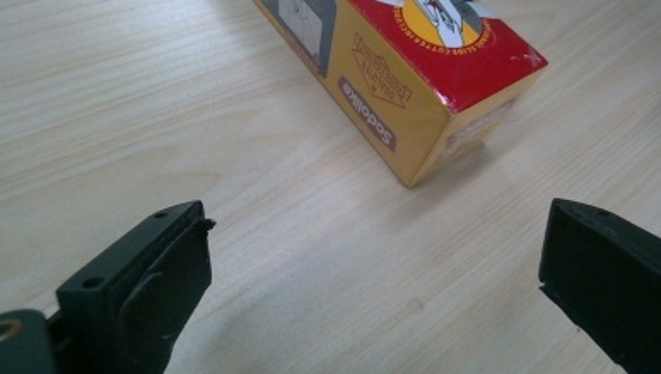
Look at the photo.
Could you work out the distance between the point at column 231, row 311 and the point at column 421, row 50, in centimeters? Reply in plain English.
The point at column 231, row 311 and the point at column 421, row 50 sit about 11.2 cm from each other.
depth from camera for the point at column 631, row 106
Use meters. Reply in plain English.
The point at column 631, row 106 appears at a camera distance of 0.209 m.
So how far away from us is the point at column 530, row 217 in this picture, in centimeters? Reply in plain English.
The camera sees the point at column 530, row 217 at a depth of 16.4 cm.
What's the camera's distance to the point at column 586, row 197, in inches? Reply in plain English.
The depth of the point at column 586, row 197 is 6.8 in.
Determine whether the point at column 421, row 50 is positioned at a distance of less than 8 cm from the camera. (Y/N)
N
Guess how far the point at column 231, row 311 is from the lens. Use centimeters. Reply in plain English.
Looking through the camera, the point at column 231, row 311 is about 13.0 cm away.
